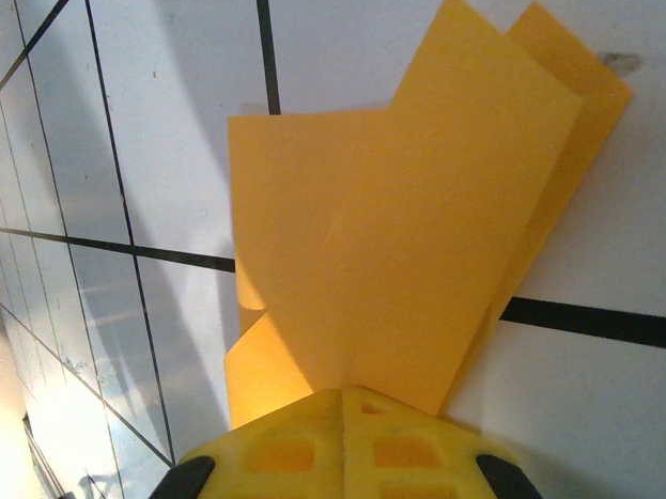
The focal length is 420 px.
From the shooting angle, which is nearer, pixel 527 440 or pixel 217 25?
pixel 527 440

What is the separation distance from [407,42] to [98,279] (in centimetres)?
19.9

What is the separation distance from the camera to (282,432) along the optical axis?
71 mm

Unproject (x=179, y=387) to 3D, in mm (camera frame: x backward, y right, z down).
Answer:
(-163, -60, 54)

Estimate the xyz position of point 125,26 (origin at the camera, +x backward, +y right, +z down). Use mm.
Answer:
(-134, -66, -71)

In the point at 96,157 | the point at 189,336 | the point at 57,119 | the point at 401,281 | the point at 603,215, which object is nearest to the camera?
the point at 603,215

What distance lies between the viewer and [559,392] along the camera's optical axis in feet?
0.198

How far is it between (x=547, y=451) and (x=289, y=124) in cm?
7.4

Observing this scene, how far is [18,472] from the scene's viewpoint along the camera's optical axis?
2.083 feet

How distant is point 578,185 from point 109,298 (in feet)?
0.682

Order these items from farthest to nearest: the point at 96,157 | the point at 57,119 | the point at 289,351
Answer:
the point at 57,119 → the point at 96,157 → the point at 289,351

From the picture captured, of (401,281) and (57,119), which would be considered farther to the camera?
(57,119)

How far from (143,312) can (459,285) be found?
5.81 inches

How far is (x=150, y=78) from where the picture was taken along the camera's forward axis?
0.129 m

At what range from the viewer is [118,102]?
0.150m

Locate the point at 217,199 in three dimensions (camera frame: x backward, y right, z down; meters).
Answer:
(-0.115, -0.032, -0.014)

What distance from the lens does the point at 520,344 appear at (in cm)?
6.3

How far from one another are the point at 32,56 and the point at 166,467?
21.4 cm

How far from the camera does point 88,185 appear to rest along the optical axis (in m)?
0.192

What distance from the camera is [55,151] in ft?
0.719

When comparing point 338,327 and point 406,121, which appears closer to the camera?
point 406,121

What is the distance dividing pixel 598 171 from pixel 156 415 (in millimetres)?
197

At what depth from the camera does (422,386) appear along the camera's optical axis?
76 millimetres
